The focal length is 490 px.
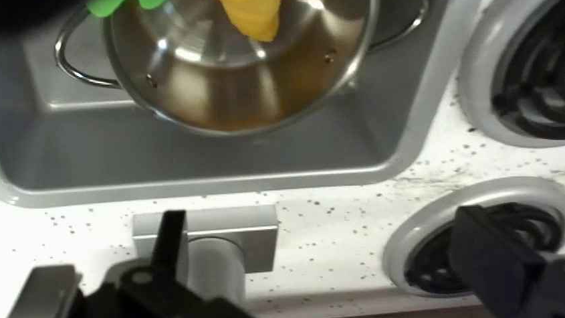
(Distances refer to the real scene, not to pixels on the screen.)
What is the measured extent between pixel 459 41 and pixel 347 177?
0.10m

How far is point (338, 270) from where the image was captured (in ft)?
1.24

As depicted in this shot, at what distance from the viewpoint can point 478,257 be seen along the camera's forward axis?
0.493ft

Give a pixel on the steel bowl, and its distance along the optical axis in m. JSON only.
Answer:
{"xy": [238, 94], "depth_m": 0.263}

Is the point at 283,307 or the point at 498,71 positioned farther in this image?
the point at 283,307

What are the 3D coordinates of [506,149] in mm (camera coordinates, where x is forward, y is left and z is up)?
(307, -133, 5)

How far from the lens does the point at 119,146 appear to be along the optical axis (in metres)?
0.29

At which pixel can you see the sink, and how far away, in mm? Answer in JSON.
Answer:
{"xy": [198, 159], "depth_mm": 295}

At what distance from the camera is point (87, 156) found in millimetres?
289

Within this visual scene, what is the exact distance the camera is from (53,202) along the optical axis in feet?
0.92

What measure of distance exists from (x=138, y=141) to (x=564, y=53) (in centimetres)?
23.0

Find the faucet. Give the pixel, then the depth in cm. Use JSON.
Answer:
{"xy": [213, 255], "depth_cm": 30.8}

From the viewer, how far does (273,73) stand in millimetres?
262

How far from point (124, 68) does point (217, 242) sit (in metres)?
0.13

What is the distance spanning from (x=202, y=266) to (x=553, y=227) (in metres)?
0.24

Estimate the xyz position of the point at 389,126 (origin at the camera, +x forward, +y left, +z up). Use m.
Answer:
(0.290, -0.061, 0.019)

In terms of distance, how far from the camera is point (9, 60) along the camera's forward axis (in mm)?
258

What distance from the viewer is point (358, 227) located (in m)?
0.34

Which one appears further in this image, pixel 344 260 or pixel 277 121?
pixel 344 260

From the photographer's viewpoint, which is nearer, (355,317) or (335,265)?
(335,265)
